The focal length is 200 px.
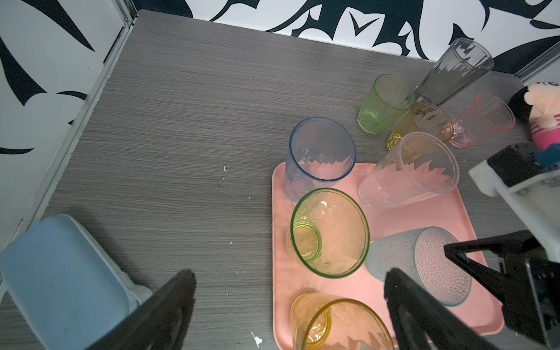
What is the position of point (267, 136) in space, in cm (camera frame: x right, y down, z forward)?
(-2.4, -7.2, 39.7)

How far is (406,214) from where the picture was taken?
1.219 ft

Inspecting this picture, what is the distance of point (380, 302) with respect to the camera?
311 millimetres

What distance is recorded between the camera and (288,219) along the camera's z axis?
34.1cm

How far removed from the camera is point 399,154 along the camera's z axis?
0.806ft

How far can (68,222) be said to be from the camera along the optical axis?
10.91 inches

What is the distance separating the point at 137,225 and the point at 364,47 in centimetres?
68.4

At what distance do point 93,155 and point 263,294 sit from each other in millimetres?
348

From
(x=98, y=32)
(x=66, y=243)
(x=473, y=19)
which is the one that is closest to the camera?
(x=66, y=243)

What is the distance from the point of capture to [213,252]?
31.2 centimetres

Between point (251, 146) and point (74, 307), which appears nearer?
point (74, 307)

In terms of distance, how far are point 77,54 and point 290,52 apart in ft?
1.462

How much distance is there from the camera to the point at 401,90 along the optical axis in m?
0.386

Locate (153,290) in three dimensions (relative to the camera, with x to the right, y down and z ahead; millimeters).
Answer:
(-173, 148, 287)

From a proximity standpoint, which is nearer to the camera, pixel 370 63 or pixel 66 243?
pixel 66 243

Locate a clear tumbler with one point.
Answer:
(409,170)

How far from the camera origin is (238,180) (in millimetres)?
358

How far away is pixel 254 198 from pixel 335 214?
14.8 centimetres
